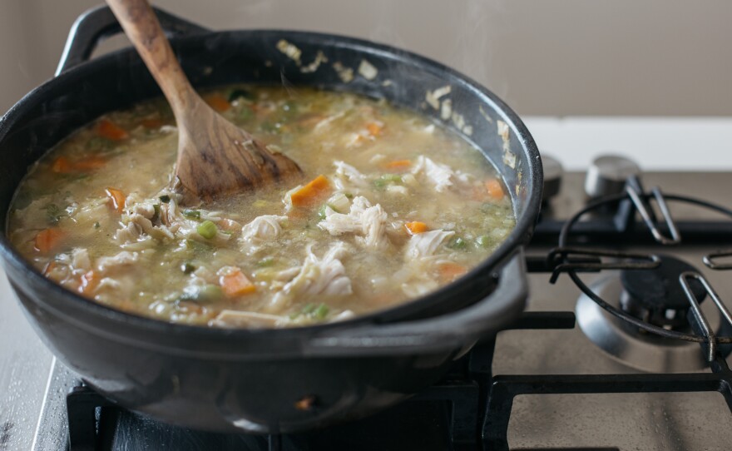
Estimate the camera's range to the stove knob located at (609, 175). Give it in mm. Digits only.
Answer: 812
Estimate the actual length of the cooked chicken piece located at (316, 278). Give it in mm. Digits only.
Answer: 50
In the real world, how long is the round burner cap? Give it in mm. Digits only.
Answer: 48
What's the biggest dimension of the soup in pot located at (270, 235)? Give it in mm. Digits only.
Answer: 275
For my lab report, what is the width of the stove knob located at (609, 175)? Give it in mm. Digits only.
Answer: 40
